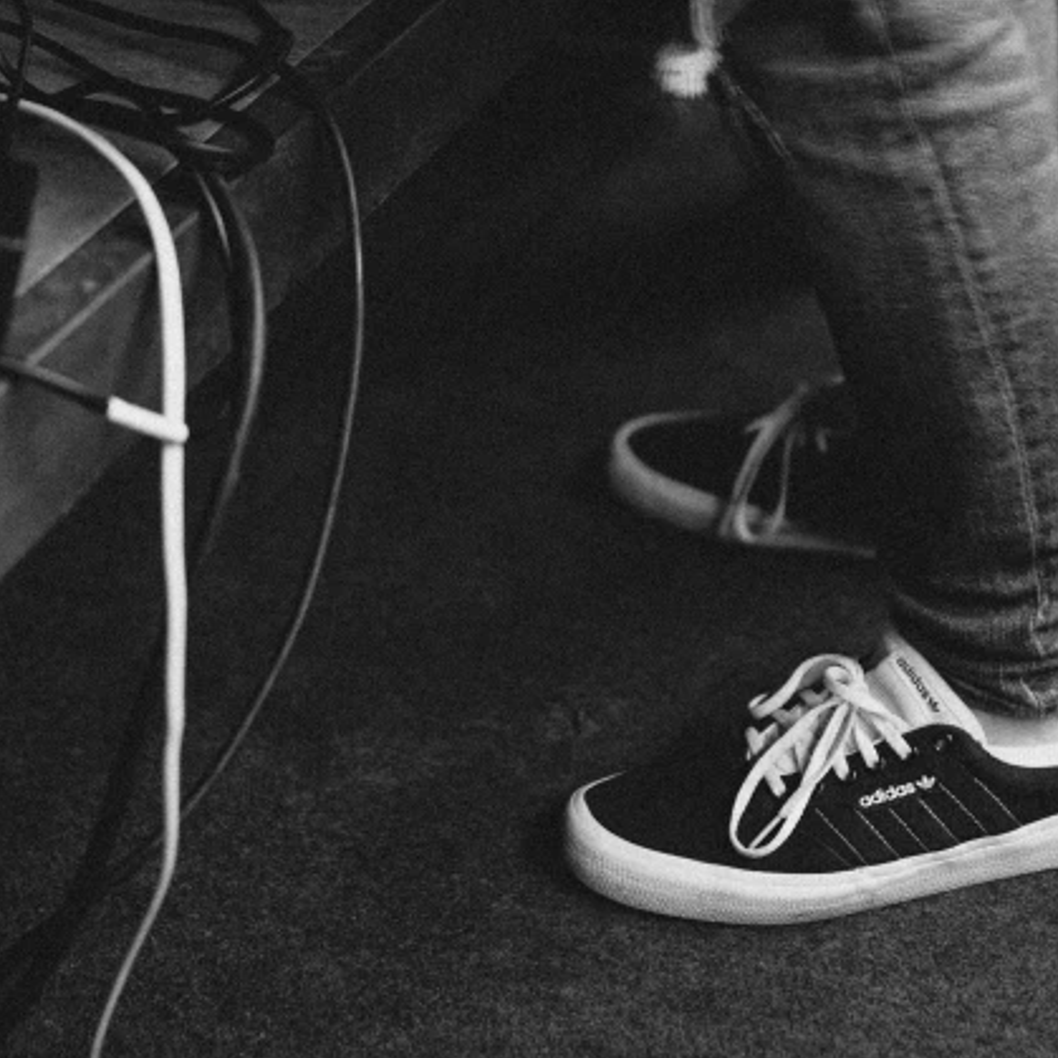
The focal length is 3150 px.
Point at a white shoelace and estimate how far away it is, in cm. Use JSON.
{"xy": [811, 741], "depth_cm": 149.0}
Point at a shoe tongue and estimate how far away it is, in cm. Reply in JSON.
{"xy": [917, 688], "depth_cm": 147.6}
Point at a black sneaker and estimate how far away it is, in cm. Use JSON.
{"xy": [859, 801], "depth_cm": 147.5}
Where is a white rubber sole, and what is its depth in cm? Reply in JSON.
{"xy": [854, 885], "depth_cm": 146.3}
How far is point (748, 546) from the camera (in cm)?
171.8
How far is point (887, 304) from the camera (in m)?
1.372
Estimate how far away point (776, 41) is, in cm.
134.7
